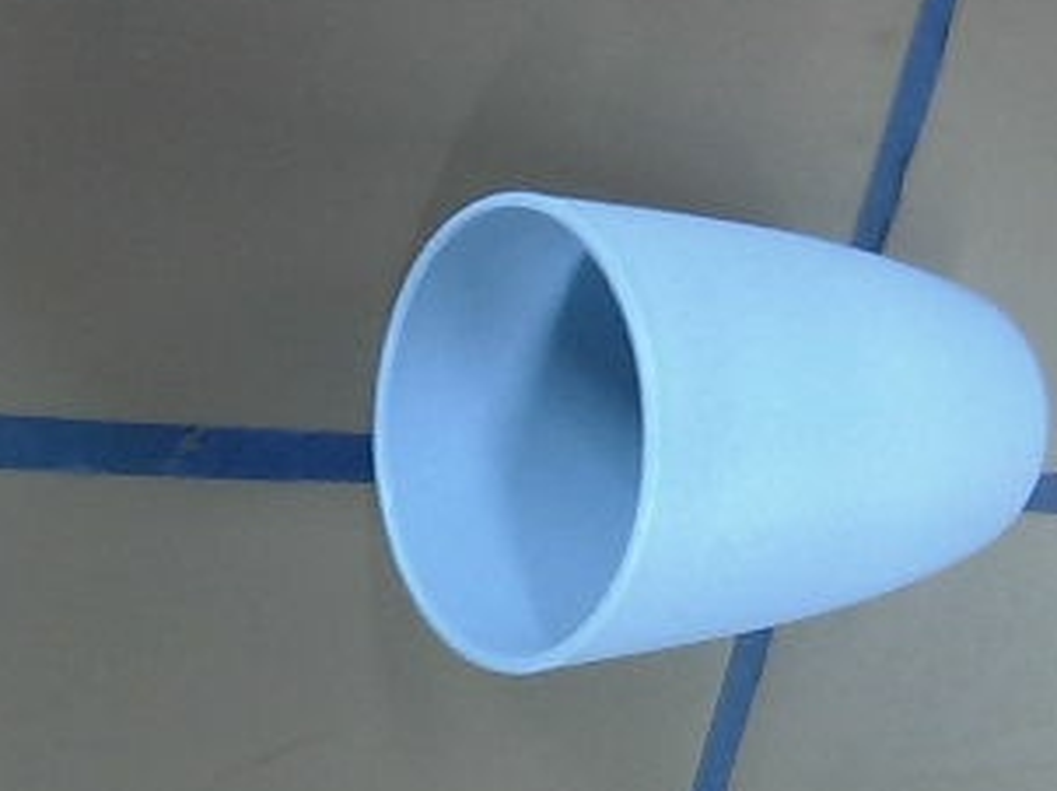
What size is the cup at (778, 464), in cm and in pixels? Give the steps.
Actual size ≈ 12.0 cm
Endpoints: (377, 414), (1027, 496)
Size in pixels = √((1027 - 377)² + (496 - 414)²) = 655 px
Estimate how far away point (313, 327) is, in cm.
29.8
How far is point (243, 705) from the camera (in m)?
0.314
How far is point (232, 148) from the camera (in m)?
0.282
